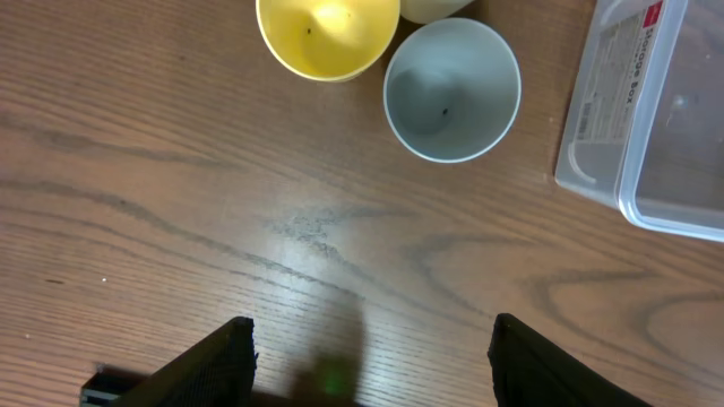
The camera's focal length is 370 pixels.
Suppose another picture is butted against this photo's left edge. Is the container at 641,147 nearer that shared border than the opposite edge?
No.
If you push the white cup at 454,72 sideways from its right side, as seen from the camera, does it move toward the gripper or away from the gripper?
Toward the gripper.
